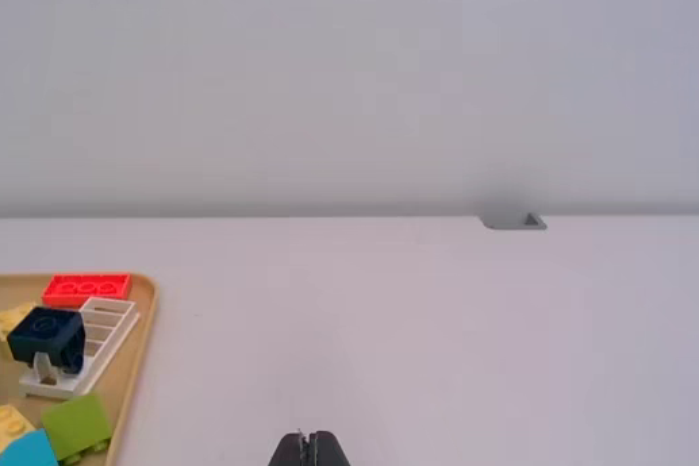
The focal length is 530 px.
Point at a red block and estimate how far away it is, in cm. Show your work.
Position in the image: (70, 289)
Endpoints: (45, 291), (129, 291)
Size in pixels = 129 - 45 = 84 px
Real size ≈ 7.0 cm
Depth = focal length · real size / size in pixels = 530 · 7.0 / 84 = 44.2 cm
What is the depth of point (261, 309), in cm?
42.6
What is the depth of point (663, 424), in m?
0.333
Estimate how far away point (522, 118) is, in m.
0.547
